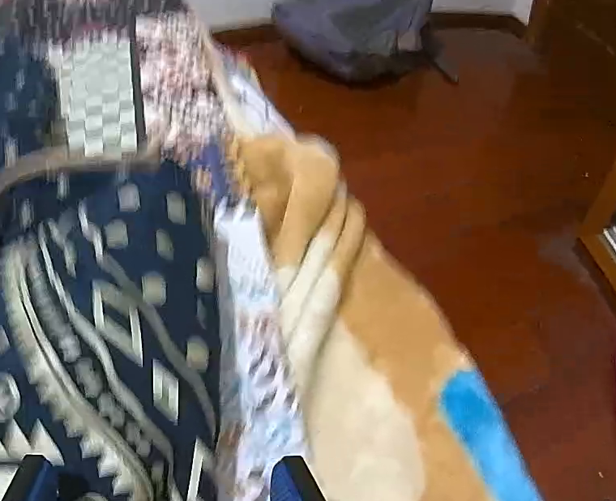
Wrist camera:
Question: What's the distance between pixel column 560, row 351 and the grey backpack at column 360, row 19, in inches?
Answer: 35.6

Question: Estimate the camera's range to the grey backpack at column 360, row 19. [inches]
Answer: 48.1

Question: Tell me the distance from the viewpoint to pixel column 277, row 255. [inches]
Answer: 9.1

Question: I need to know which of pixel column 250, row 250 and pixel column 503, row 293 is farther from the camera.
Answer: pixel column 503, row 293

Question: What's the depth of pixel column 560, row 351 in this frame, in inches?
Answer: 33.7

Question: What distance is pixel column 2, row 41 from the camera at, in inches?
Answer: 15.1

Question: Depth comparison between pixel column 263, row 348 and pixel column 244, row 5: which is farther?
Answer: pixel column 244, row 5

